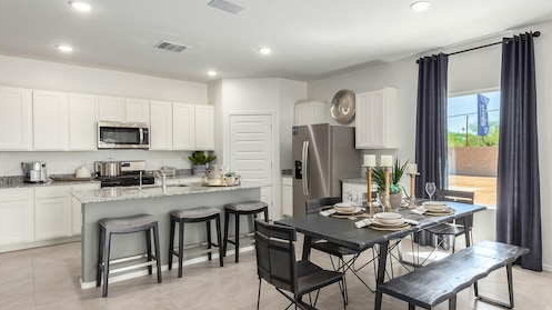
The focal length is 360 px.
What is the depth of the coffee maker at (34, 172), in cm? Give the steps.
Endpoints: (22, 170), (47, 170)
Physical size: about 35.8 cm
Apparent size = 47 - 22 = 25 px
Distance = focal length * physical size / apparent size = 360 * 35.8 / 25 = 515.5 cm
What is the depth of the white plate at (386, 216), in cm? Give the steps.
Endpoints: (373, 215), (402, 215)
Physical size: about 22.2 cm
Apparent size = 402 - 373 = 29 px
Distance = focal length * physical size / apparent size = 360 * 22.2 / 29 = 275.6 cm
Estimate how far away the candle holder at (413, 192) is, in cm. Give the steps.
Endpoints: (413, 174), (413, 207)
Physical size: about 32.1 cm
Apparent size = 207 - 174 = 33 px
Distance = focal length * physical size / apparent size = 360 * 32.1 / 33 = 350.2 cm
